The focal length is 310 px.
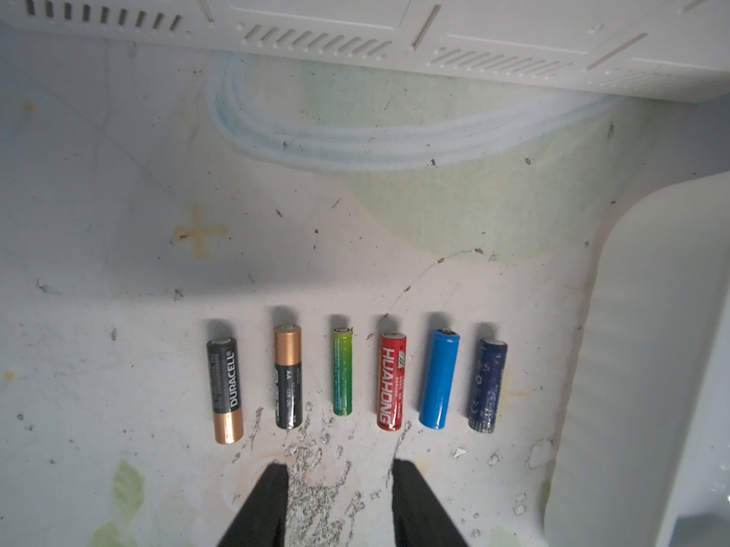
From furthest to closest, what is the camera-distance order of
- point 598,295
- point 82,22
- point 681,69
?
point 598,295 > point 681,69 > point 82,22

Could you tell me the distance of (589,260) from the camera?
0.181 meters

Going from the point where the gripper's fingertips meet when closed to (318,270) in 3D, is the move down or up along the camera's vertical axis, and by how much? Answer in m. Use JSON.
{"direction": "up", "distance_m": 0.056}

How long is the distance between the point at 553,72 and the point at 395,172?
3.10 inches

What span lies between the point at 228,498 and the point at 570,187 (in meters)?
0.243

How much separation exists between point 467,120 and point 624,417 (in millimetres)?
151

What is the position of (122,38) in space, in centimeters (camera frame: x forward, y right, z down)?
(12.4, -10.1, -9.1)

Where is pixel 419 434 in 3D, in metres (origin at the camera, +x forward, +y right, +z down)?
(0.176, 0.031, 0.087)

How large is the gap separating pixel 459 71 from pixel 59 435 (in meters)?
0.255

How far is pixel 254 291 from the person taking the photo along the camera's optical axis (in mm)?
149

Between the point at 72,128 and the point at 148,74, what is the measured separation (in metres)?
0.040

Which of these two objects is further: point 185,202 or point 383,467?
point 383,467

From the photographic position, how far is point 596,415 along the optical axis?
0.166 meters

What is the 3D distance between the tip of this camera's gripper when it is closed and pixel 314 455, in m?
0.086

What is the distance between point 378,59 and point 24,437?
241 millimetres

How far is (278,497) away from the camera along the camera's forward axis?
0.073 metres

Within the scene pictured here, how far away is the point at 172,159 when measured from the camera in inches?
5.32

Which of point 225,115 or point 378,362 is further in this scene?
point 378,362

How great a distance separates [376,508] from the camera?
0.176 meters

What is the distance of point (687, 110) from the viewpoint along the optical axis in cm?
17.8

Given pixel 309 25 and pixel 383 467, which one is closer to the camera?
pixel 309 25

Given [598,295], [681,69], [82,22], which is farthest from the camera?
[598,295]

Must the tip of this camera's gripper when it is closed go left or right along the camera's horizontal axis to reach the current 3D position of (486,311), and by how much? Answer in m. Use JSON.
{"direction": "right", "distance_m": 0.073}

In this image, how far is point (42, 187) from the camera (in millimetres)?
126

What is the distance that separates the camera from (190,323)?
14.5 cm

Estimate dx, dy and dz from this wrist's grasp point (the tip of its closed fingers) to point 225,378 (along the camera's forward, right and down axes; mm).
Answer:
(48, -59, -8)

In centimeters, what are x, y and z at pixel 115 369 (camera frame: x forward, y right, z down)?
(14.0, -12.4, 4.5)
